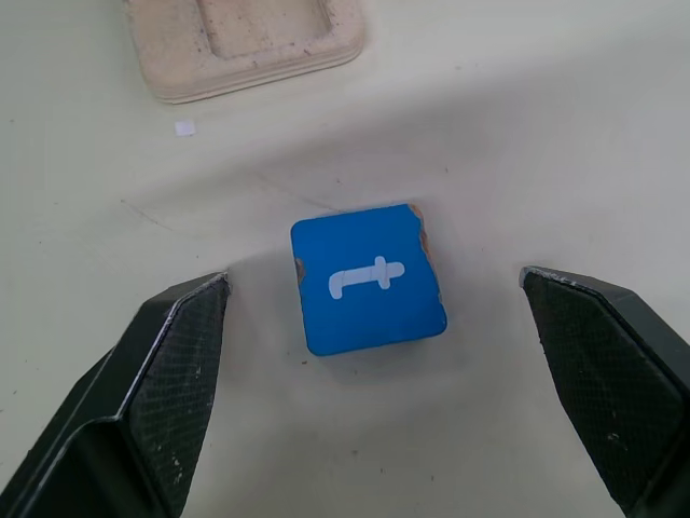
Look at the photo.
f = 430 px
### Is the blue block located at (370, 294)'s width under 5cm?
Yes

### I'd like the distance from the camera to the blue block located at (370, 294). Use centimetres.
9.4cm

